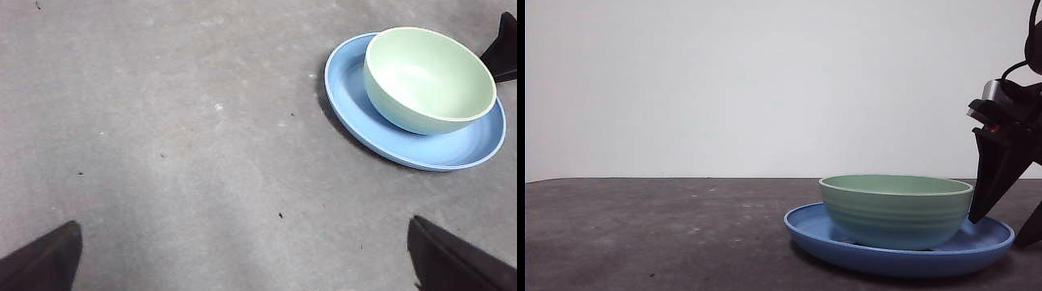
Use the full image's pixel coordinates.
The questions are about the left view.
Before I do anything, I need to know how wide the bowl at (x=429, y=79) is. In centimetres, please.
approximately 13.2 cm
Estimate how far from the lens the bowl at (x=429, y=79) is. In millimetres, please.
approximately 519 mm
